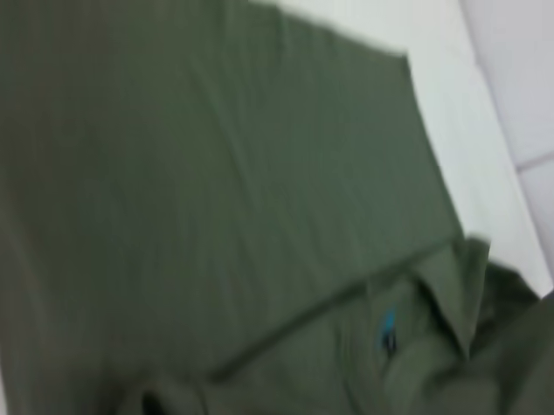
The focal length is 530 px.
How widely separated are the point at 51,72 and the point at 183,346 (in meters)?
0.14

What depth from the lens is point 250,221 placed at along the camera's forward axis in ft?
1.05

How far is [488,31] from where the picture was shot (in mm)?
869

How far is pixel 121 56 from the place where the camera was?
282 mm

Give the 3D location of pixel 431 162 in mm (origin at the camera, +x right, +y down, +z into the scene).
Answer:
(166, -49, 577)

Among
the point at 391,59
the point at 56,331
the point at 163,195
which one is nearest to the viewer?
the point at 56,331

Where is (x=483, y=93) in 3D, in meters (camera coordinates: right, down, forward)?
(0.320, -0.176, 0.839)

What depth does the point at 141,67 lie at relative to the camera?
290mm

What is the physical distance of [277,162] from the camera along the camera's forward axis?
36.1cm

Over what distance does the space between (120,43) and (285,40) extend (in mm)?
169

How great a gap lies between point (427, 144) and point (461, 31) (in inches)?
14.45

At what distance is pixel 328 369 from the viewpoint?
1.078 feet

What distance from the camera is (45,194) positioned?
0.22 meters

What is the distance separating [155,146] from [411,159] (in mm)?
327

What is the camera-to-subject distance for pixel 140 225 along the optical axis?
10.06 inches

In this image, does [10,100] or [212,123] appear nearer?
[10,100]

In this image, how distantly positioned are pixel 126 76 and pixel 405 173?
0.32 m

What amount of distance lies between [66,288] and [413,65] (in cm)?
52.8

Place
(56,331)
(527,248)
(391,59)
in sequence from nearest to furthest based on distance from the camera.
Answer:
1. (56,331)
2. (391,59)
3. (527,248)

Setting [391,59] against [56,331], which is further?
[391,59]

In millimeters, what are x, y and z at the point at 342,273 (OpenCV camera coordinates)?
(47, 47, 379)

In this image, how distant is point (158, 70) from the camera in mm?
300

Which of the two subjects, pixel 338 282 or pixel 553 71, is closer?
pixel 338 282
